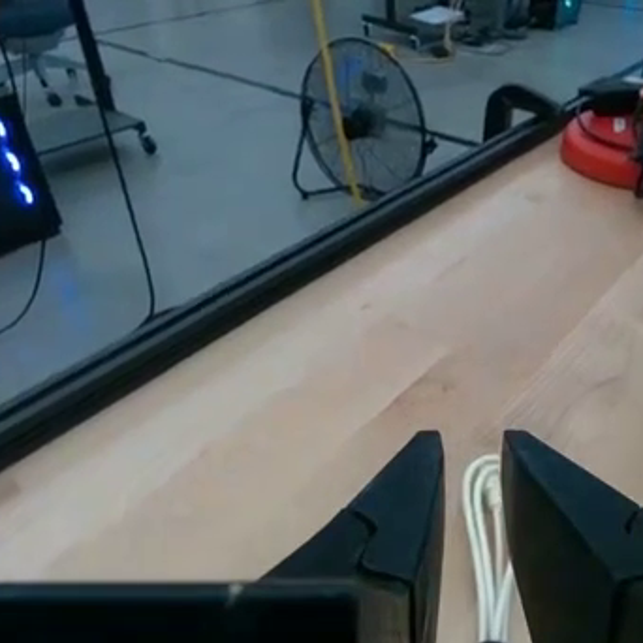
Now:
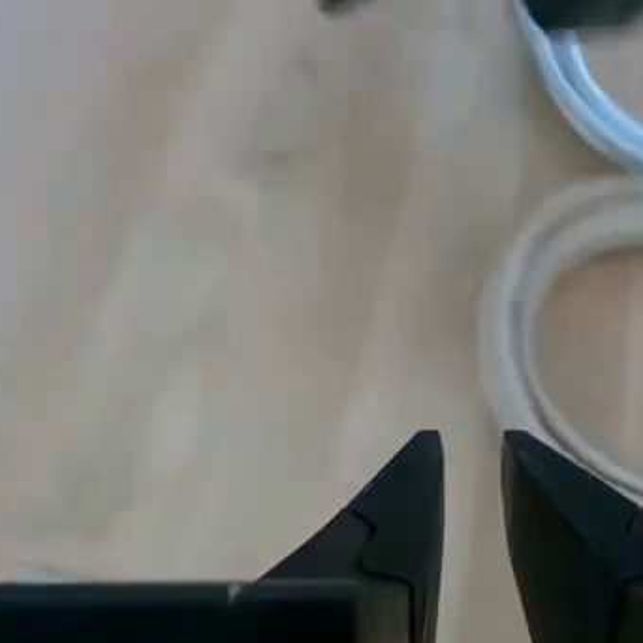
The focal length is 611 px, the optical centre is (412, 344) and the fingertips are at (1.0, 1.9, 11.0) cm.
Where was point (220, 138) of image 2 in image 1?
[630, 303]
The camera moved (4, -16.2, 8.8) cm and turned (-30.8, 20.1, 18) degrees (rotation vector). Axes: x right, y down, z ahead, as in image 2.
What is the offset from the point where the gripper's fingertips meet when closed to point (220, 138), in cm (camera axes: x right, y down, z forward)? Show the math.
Same point in image 1: (630, 303)
Lens distortion: small
Without the rotation = (630, 303) rotated by (30.8, -20.1, -18) degrees = (342, -108)
Disparity in y = -108 - 138 = -246 px
Pixels from centre = -108 - 344 = -452 px
Depth = (focal length · move down - pixels from centre · move ahead) / disparity = (611 · (-16.2) - (-452) · 8.8) / (-246) = (-9898.2 - (-3977.6)) / (-246) = -5920.6 / (-246) = 24.1 cm
Right of the camera = (x - centre x) · depth / focal length = (220 - 412) · 24.1 / 611 = -7.6 cm
Down from the camera = (y - centre y) · depth / focal length = (138 - 344) · 24.1 / 611 = -8.1 cm
Offset = (right, down, depth) - fingertips = (-7.6, -8.1, 24.1) - (1.0, 1.9, 11.0) = (-8.6, -10.0, 13.1) cm
Would the fingertips close on that exact spot? no
